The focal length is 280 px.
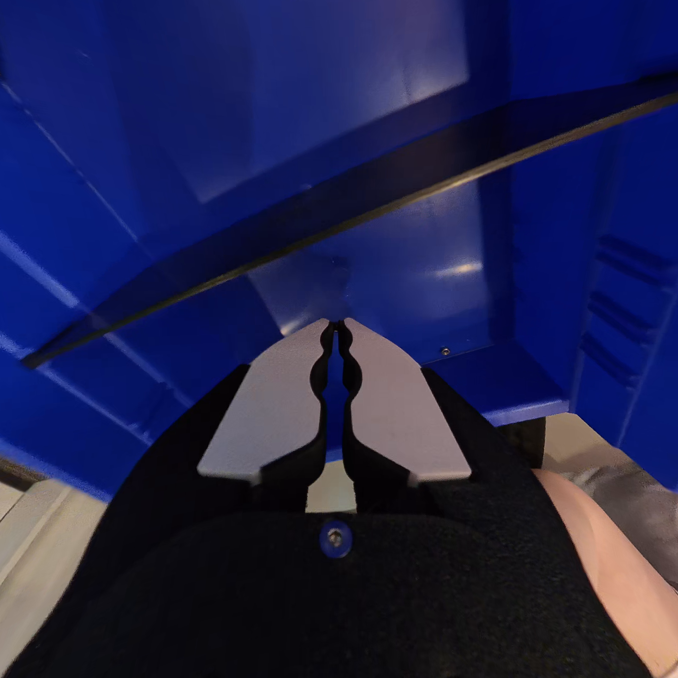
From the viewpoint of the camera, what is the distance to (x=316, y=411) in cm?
7.9

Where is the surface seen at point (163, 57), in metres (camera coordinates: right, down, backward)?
(-0.065, -0.105, -0.106)

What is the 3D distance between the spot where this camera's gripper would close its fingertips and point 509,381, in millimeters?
112

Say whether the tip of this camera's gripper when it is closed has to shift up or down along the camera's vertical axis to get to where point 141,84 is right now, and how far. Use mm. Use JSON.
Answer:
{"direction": "up", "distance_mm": 91}

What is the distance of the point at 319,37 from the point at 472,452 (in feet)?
0.479

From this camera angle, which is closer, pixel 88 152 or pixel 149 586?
pixel 149 586

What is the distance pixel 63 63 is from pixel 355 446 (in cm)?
17.3

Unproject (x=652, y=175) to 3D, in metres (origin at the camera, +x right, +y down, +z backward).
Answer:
(0.085, -0.044, -0.077)

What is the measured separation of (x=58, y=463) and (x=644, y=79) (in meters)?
0.204

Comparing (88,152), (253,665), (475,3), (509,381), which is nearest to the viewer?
(253,665)

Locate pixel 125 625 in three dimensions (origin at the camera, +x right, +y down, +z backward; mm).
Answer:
(-30, 40, -40)

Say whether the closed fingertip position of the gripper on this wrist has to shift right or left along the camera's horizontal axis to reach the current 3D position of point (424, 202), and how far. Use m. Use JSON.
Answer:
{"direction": "right", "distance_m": 0.042}

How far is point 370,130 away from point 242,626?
0.501ft

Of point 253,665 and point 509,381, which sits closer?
point 253,665

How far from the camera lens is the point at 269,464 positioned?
0.065 meters

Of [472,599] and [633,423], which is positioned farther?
[633,423]

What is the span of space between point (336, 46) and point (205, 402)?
13.3cm

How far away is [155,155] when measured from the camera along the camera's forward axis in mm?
125

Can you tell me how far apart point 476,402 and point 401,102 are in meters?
0.155

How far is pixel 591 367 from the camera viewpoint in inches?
5.06

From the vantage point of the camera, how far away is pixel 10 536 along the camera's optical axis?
58.70 inches

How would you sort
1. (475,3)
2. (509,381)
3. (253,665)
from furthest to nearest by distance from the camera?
1. (509,381)
2. (475,3)
3. (253,665)

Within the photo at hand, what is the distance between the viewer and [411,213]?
0.141 meters

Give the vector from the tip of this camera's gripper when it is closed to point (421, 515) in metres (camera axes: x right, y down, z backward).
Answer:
(0.016, 0.041, 0.091)

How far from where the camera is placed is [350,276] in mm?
162

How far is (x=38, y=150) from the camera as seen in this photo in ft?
0.378

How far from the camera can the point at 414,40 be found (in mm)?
103
